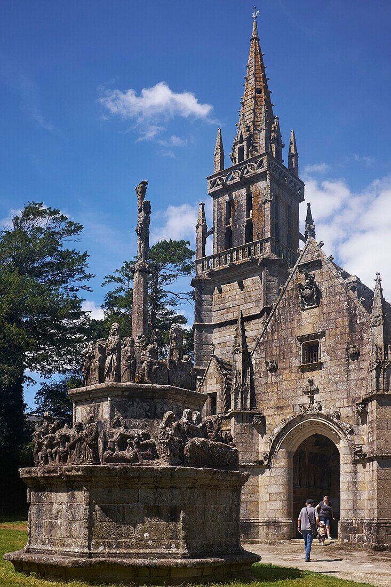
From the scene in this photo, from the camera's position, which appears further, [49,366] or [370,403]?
[49,366]

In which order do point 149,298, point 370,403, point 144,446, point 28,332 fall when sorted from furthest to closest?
point 149,298
point 28,332
point 370,403
point 144,446

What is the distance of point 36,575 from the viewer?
38.7 feet

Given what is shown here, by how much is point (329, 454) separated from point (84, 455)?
1737 centimetres

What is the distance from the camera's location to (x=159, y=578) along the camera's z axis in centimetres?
1093

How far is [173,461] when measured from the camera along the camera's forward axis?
37.8 ft

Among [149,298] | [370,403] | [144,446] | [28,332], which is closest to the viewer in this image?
[144,446]

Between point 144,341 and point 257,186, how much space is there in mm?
20813

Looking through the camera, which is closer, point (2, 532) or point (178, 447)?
point (178, 447)

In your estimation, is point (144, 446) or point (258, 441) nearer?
point (144, 446)

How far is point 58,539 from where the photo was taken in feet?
38.5

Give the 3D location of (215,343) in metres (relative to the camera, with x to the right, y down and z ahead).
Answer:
(0.91, 2.27, 32.00)

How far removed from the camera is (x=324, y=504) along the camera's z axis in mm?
21547

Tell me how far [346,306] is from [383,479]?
5.98 m

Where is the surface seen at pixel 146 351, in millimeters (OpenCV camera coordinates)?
(-911, 1086, 13344)

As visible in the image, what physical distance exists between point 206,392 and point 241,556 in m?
16.0

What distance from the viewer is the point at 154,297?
43906 mm

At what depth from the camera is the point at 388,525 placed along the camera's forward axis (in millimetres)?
20984

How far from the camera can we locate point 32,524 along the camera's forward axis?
492 inches

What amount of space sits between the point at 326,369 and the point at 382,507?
5.07 metres

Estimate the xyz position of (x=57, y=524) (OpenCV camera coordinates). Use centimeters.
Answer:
(-229, 384, 1181)

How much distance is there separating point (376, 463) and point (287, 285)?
7.68 metres

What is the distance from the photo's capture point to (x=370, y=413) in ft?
72.9
